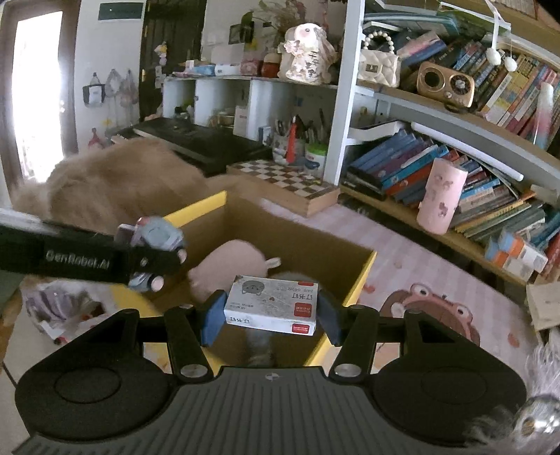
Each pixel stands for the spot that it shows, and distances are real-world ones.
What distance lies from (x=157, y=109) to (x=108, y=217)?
190.7 centimetres

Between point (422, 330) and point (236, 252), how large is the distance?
29.2cm

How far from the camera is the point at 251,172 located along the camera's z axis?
687mm

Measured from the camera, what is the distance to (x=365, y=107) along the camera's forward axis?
70.6cm

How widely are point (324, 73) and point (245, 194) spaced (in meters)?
0.42

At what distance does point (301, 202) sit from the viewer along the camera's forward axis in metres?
0.59

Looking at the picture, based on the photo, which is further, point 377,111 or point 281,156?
point 281,156

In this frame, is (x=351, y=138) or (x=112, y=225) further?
(x=351, y=138)

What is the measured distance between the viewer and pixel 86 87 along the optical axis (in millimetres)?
1712

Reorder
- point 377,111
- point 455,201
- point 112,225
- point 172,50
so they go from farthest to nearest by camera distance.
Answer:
point 172,50 → point 377,111 → point 455,201 → point 112,225

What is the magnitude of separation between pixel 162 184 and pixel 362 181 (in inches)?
20.37

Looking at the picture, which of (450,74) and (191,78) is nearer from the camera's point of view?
(450,74)

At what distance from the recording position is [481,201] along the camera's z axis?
19.12 inches

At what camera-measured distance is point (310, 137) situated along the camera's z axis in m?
0.90

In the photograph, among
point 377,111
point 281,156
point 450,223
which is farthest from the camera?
point 281,156

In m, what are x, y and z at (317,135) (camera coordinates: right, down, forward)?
(0.173, -0.350, 0.896)

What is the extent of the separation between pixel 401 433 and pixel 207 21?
182.5 centimetres

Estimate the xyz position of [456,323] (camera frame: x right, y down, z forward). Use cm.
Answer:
(32.4, 15.8, 34.9)

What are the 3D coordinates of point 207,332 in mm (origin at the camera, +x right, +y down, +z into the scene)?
(-25, 39, 95)

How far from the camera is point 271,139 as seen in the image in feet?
3.28

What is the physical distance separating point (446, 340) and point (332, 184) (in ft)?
2.11

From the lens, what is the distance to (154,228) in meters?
0.18

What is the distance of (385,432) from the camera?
35 mm
